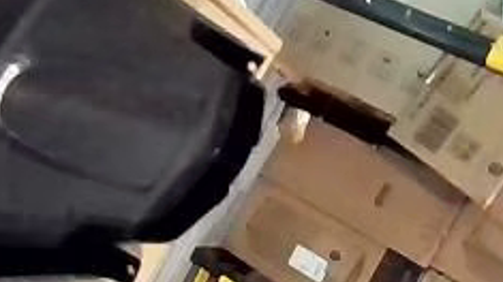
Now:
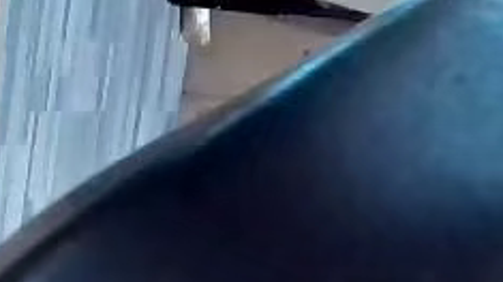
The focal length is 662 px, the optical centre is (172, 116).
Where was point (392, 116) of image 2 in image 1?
out of view
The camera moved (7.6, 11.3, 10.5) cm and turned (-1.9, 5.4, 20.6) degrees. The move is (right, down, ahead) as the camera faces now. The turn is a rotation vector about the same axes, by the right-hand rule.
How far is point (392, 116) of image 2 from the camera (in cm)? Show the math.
Match in image 1: out of view, so can't triangulate
Estimated depth ~ 6.4 cm
